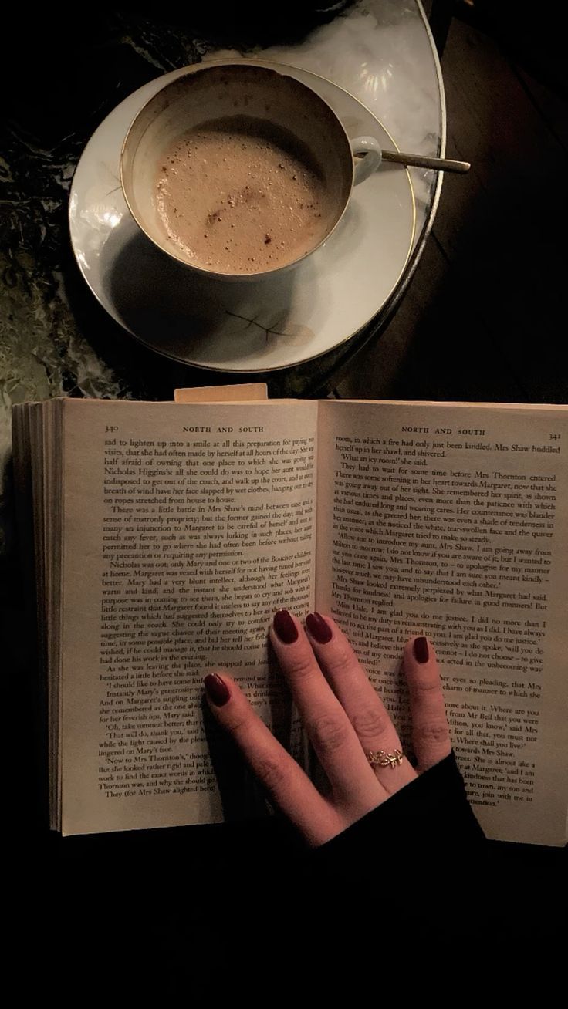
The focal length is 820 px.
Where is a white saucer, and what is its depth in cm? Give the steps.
Position in the image: (242, 305)
Endpoints: (76, 258), (406, 264)
Size in pixels = √((406 − 76)² + (264 − 258)²) = 330 px
Real size ≈ 15.0 cm
Distance from the camera = focal length × real size / size in pixels = 820 × 15.0 / 330 = 37.3 cm
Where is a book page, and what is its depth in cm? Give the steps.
Position in the image: (174, 593)
Endpoints: (126, 826), (214, 406)
Size in pixels = √((214 − 126)² + (826 − 406)²) = 429 px
Real size ≈ 19.8 cm
Distance from the camera = focal length × real size / size in pixels = 820 × 19.8 / 429 = 37.8 cm
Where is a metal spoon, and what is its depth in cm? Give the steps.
Position in the image: (401, 157)
Endpoints: (353, 151), (469, 169)
Size in pixels = √((469 − 353)² + (169 − 151)²) = 117 px
Real size ≈ 5.2 cm
Distance from the camera = focal length × real size / size in pixels = 820 × 5.2 / 117 = 36.4 cm
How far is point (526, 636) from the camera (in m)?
0.387
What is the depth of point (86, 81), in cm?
37.3
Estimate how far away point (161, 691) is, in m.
0.381
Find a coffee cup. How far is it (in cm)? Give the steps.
Position in the image: (239, 169)
Endpoints: (120, 167), (373, 170)
Size in pixels = √((373 − 120)² + (170 − 167)²) = 253 px
Real size ≈ 11.0 cm
Distance from the camera = focal length × real size / size in pixels = 820 × 11.0 / 253 = 35.7 cm
